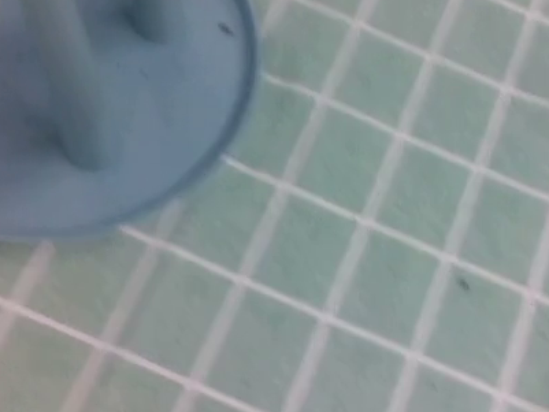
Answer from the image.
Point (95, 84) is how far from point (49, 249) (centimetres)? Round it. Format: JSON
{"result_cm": 8}
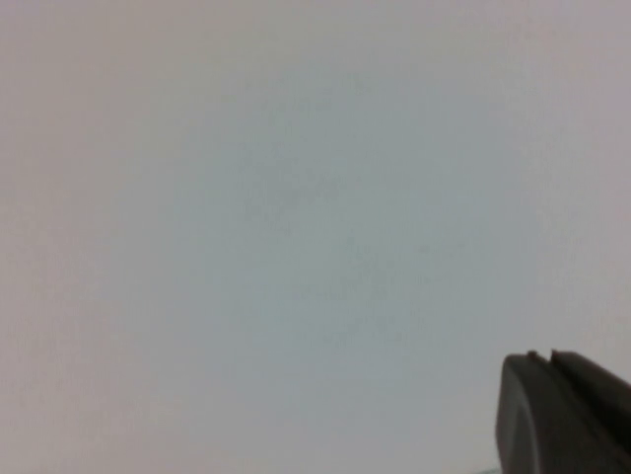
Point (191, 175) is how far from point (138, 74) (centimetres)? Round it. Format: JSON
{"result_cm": 8}
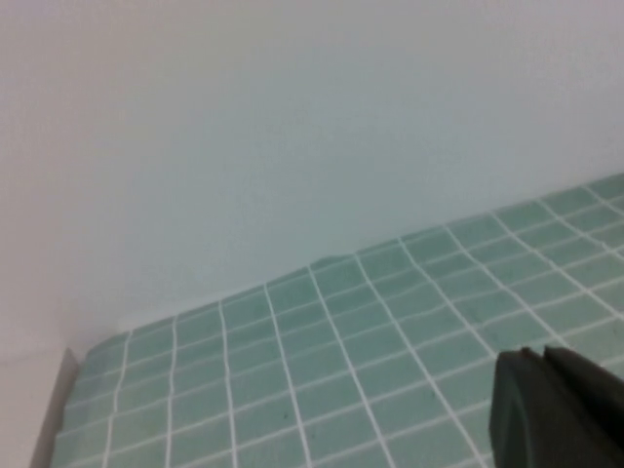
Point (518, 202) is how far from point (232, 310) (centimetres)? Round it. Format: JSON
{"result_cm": 31}
